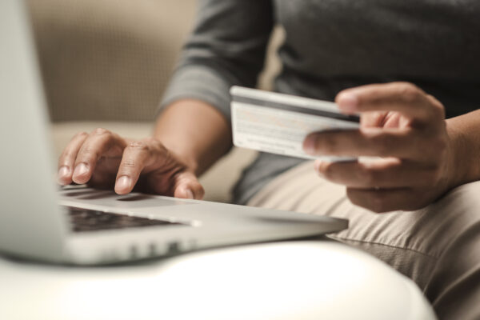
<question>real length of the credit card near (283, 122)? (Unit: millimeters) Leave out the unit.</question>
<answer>84</answer>
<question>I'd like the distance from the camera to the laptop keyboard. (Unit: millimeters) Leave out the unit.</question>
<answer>479</answer>
